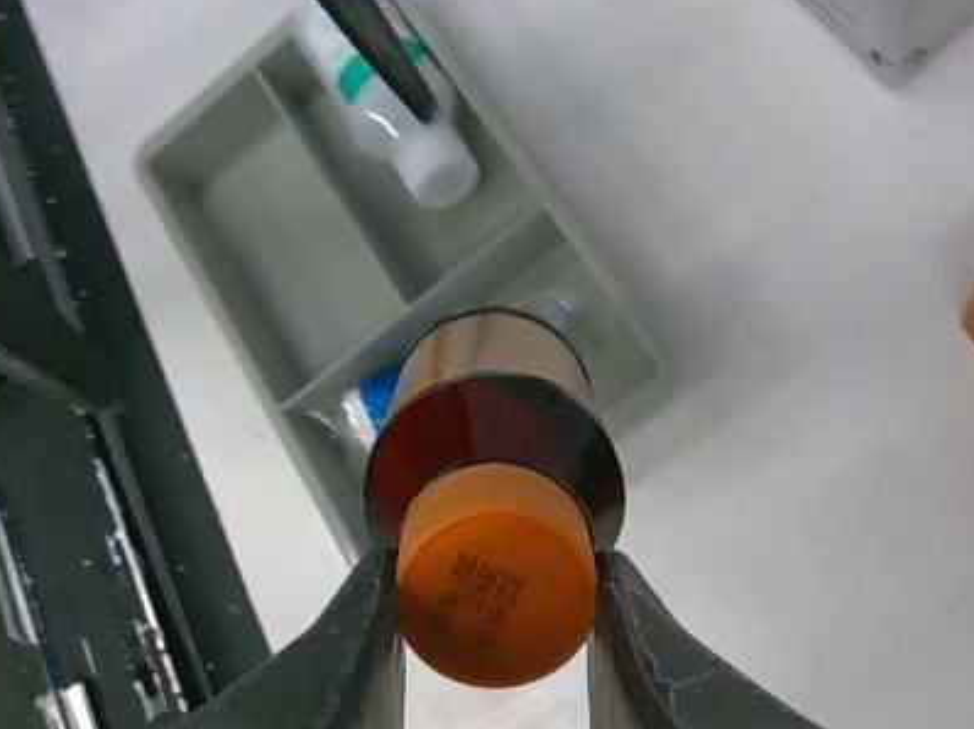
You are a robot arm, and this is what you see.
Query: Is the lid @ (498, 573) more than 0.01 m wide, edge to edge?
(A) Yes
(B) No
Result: A
